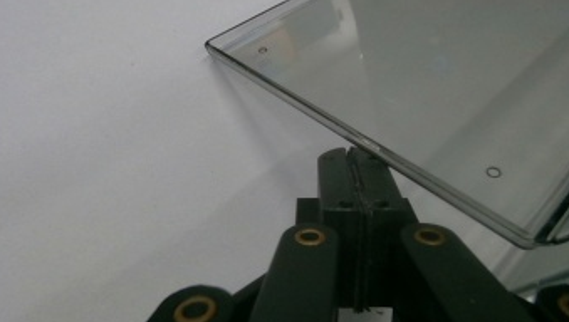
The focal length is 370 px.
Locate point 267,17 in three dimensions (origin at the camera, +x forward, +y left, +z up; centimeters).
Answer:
(15.4, 0.7, 6.1)

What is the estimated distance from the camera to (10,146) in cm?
12.2

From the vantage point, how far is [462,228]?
9.4cm

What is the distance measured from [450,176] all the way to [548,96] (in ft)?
0.199

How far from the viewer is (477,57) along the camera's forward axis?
14.5 cm

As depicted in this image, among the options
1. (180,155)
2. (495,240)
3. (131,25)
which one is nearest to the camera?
(495,240)

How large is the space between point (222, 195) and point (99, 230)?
36 millimetres

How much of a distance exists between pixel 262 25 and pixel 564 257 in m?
0.131

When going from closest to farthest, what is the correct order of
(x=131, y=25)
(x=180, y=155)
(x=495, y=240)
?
(x=495, y=240)
(x=180, y=155)
(x=131, y=25)

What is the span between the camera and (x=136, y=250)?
0.106m

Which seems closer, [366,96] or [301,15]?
[366,96]

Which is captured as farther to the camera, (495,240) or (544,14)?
(544,14)

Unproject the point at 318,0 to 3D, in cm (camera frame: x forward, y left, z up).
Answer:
(16.0, -1.5, 7.1)

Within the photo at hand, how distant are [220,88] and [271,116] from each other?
0.073 ft

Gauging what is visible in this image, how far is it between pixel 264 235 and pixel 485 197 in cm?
7.1

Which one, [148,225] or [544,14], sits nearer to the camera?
[148,225]

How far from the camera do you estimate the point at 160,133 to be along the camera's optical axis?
0.410ft

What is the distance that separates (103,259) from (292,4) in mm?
122

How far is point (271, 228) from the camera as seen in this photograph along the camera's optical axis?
10.9 cm

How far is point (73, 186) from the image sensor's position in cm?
11.5

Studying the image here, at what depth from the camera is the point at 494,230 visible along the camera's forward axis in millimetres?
91

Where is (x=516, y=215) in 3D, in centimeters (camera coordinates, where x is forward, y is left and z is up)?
(10.1, -6.7, -1.6)

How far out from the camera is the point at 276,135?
0.410 ft
